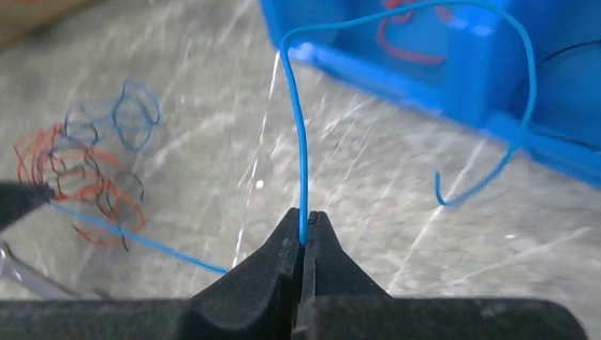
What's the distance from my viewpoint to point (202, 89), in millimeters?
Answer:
~451 mm
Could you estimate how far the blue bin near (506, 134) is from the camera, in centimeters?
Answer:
~25.9 cm
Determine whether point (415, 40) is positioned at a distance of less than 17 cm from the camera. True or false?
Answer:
false
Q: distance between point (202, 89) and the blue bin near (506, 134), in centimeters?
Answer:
~29.1 cm
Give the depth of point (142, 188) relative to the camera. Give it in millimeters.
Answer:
~468 mm
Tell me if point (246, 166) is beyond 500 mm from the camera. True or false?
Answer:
false
